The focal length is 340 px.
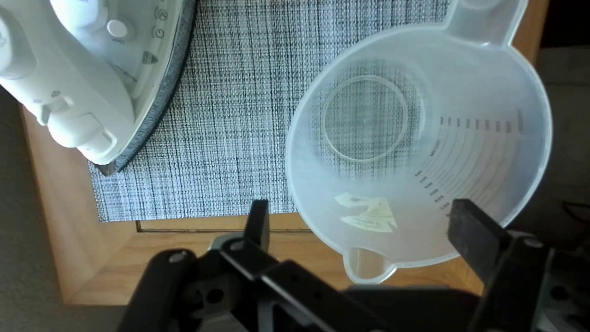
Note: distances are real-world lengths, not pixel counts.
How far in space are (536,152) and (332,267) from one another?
20.2 centimetres

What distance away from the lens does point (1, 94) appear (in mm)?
328

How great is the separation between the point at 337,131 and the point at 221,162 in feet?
0.338

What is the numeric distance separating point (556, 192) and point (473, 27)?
1094mm

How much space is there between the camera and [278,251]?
0.320 metres

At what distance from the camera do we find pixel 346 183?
288 millimetres

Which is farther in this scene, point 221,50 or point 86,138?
point 221,50

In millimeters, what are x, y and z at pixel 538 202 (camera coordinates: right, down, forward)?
(719, 103, 1011)

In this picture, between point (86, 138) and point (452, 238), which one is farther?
point (86, 138)

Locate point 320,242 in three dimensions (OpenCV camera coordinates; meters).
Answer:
(0.022, 0.070, 0.319)

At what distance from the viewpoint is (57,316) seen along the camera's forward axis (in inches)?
16.37

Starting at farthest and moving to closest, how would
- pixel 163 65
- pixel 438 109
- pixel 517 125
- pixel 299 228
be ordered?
pixel 299 228
pixel 438 109
pixel 163 65
pixel 517 125

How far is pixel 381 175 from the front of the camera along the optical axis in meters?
0.300

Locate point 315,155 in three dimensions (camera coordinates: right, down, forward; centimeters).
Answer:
(1.6, -1.1, 29.1)

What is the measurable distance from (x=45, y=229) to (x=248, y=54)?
23.9 centimetres

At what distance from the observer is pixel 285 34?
0.864 feet

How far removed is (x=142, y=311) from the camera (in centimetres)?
8.6

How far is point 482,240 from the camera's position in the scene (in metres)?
0.132

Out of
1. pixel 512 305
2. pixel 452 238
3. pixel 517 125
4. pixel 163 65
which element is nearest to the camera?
pixel 512 305

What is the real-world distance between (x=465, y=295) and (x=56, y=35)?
0.648 feet

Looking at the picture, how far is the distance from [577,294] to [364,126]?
195 millimetres

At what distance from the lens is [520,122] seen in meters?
0.194
